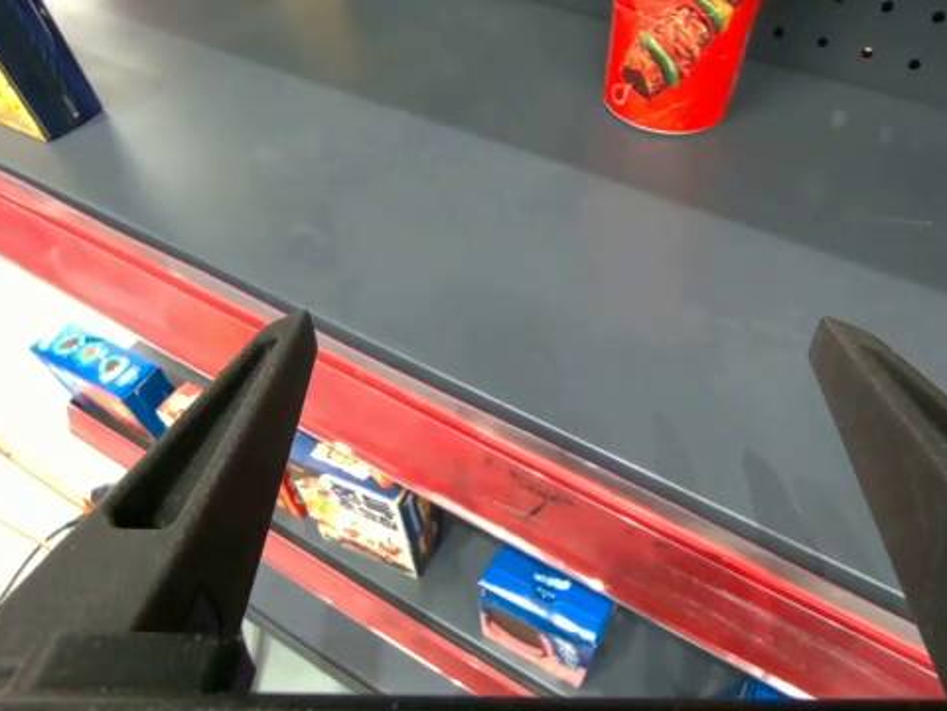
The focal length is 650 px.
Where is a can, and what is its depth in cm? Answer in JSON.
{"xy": [679, 38], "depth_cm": 32.0}
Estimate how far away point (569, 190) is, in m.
0.33
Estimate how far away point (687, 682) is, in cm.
52.4
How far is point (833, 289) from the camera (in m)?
0.30
